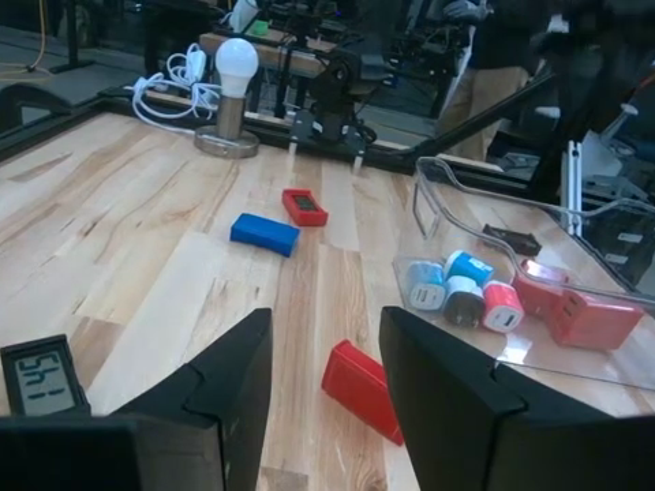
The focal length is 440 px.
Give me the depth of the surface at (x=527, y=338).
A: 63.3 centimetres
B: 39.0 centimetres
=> B
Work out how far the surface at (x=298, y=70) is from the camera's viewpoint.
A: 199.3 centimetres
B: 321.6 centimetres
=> A
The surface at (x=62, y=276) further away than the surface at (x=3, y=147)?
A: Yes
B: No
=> B
